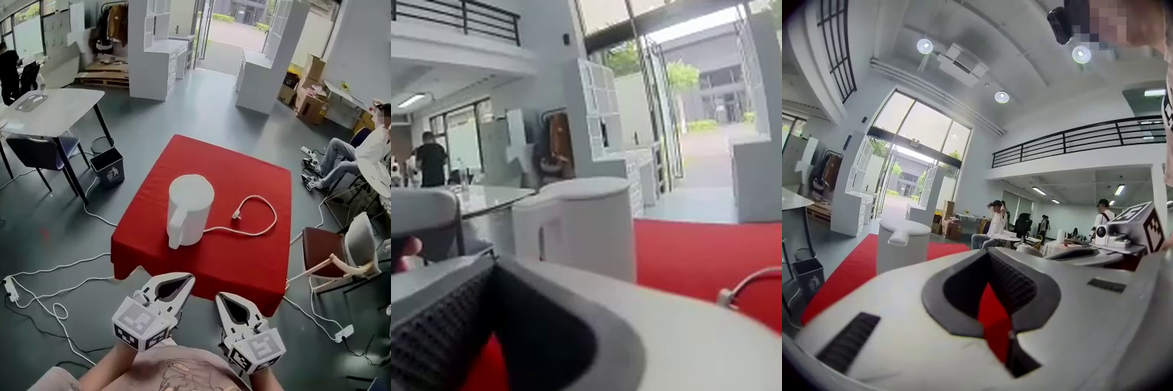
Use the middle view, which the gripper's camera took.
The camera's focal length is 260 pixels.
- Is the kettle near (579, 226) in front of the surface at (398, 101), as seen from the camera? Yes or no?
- Yes
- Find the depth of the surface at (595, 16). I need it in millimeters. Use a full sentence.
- The camera is separated from the surface at (595, 16) by 3684 millimeters.
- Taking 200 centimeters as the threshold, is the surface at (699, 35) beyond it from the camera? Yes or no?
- Yes
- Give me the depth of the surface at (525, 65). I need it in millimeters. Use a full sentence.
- The surface at (525, 65) lies at roughly 3762 millimeters from the camera.
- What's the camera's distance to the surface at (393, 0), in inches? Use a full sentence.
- The surface at (393, 0) is at a depth of 76.2 inches.
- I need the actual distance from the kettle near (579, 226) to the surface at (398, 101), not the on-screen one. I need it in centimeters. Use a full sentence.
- From the kettle near (579, 226) to the surface at (398, 101) it is 520.9 centimeters.
